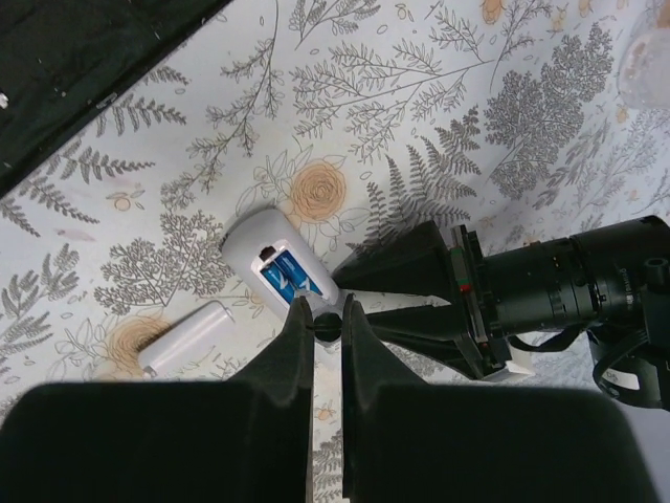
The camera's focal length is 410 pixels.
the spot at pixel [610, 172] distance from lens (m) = 0.402
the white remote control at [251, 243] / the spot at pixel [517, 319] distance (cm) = 17.1
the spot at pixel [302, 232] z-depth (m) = 0.276
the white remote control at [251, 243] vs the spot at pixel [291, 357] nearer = spot at pixel [291, 357]
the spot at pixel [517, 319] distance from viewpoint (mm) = 258
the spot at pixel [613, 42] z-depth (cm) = 34.0
